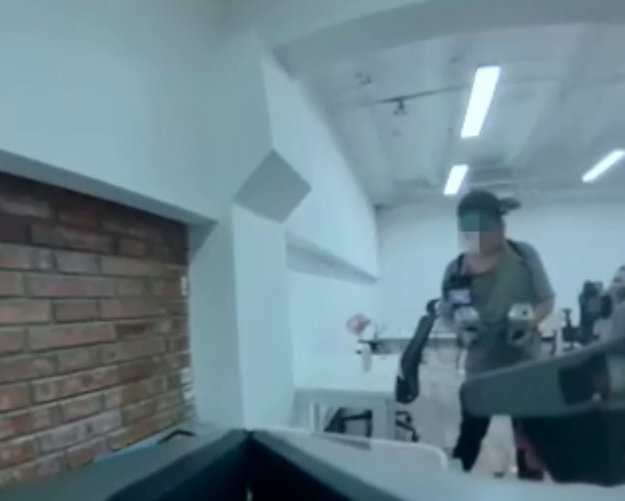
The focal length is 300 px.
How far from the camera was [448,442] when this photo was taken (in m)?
2.098

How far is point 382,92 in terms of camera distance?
2.967 m

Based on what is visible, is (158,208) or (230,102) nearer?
(158,208)

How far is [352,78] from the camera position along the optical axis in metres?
2.730

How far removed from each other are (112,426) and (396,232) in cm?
525.0

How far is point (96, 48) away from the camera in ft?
1.773

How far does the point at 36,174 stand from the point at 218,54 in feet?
2.878

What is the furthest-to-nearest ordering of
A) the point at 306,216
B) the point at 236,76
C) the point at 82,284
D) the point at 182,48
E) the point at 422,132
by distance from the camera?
the point at 422,132
the point at 306,216
the point at 236,76
the point at 182,48
the point at 82,284

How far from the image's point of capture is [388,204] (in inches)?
214.85

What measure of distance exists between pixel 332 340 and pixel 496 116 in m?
3.283

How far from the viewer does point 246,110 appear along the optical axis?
96.4 centimetres

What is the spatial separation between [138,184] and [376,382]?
49.52 inches

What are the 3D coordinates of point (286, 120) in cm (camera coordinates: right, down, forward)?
(-8.3, -47.9, 108.2)

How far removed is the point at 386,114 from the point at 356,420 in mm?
3172

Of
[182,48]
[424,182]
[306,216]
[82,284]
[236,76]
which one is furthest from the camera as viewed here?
[424,182]

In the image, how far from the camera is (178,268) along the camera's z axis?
92.8 cm

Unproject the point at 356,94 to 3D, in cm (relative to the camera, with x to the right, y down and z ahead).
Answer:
(48.1, -156.4, 296.6)

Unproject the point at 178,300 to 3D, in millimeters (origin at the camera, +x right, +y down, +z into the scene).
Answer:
(-433, 161, 906)

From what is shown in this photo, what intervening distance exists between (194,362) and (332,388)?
0.623 meters

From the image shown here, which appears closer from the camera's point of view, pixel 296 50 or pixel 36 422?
pixel 36 422

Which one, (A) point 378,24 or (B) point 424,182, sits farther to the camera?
(B) point 424,182

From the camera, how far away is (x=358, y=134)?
374.0cm

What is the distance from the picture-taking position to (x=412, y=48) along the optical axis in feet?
7.872
